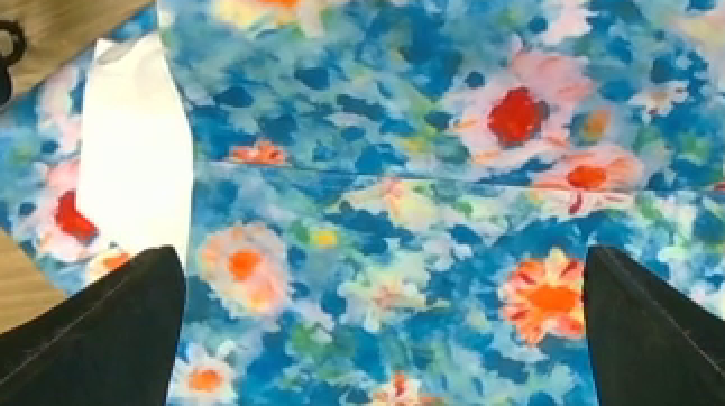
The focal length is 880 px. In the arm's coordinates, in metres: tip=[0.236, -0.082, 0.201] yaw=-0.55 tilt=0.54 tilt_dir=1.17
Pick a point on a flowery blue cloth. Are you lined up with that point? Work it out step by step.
Flowery blue cloth: at (456, 77)
Going straight down, the gripper lands at: (437, 47)
Offset right in the image ≈ 0.006 m
Offset up in the image ≈ -0.010 m
Image right, in the arm's axes = (cos(yaw), sin(yaw)) = (cos(-0.55), sin(-0.55)) = (0.853, -0.523)
Image up, in the arm's axes = (-sin(yaw), cos(yaw)) = (0.523, 0.853)
Move = offset right × image right + offset up × image up = 0.006 × (0.853, -0.523) + (-0.010) × (0.523, 0.853) = (0.000, -0.012) m
Goal = tip + move = (0.236, -0.082) + (0.000, -0.012) = (0.236, -0.094) m
Length of the move = √(0.000² + (-0.012)²) = 0.012 m
Lined up (within 0.02 m)? 0.012 < 0.02, so yes
